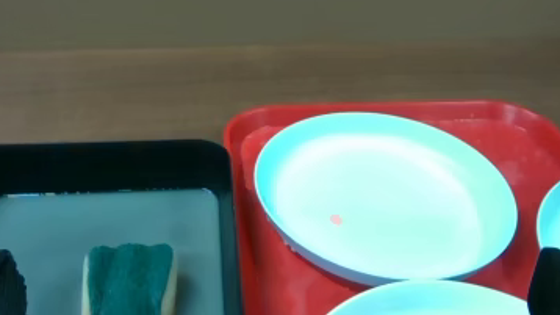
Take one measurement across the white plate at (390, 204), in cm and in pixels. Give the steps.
Real span ≈ 18.0 cm
Edge pixels: (260, 199), (513, 199)
Apparent span = 513 − 260 = 253 px
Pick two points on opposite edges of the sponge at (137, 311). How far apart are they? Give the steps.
Real span ≈ 4.6 cm
Edge pixels: (82, 311), (172, 311)
Apparent span = 172 − 82 = 90 px
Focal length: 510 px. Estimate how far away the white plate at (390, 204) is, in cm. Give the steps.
Depth = focal length × real span ÷ apparent span = 510 × 18.0 ÷ 253 = 36.3 cm
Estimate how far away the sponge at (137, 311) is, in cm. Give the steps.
Depth = focal length × real span ÷ apparent span = 510 × 4.6 ÷ 90 = 26.1 cm
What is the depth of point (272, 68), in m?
0.579
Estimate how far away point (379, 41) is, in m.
0.666
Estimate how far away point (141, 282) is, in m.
0.270
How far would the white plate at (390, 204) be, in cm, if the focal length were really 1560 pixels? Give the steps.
Depth = focal length × real span ÷ apparent span = 1560 × 18.0 ÷ 253 = 111.0 cm
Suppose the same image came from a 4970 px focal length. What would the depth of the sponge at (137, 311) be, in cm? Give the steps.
Depth = focal length × real span ÷ apparent span = 4970 × 4.6 ÷ 90 = 254.0 cm
